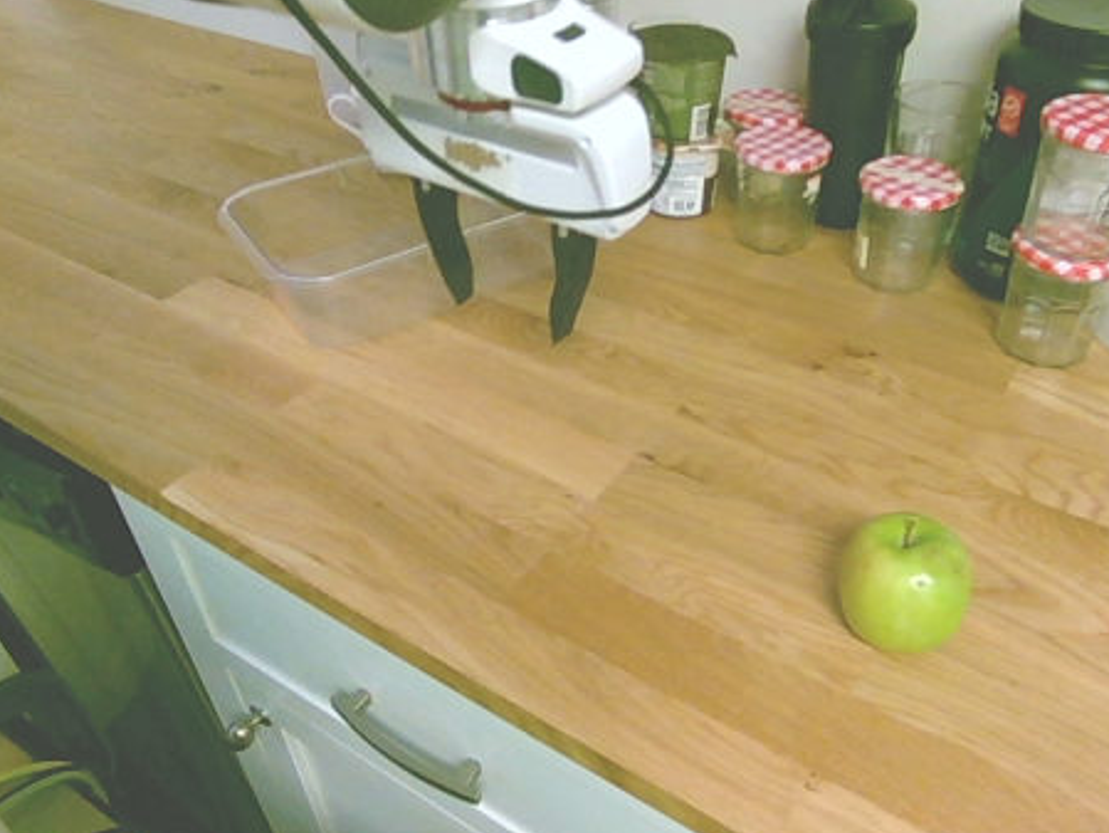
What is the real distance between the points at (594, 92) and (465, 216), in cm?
17.8
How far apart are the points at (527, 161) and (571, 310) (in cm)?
10.7
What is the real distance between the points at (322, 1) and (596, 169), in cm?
16.6
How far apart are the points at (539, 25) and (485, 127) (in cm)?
7.7
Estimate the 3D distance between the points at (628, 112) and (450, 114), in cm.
11.6
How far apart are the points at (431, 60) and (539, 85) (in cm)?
6.4
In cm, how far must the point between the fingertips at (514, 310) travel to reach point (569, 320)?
5.2
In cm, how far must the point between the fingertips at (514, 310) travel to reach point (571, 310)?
5.5
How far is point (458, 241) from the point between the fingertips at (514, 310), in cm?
5.9
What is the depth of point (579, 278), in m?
0.608
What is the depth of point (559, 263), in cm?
59.6
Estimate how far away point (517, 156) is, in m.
0.556
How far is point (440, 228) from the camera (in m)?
0.638
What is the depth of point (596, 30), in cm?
51.6
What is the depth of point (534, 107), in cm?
51.5
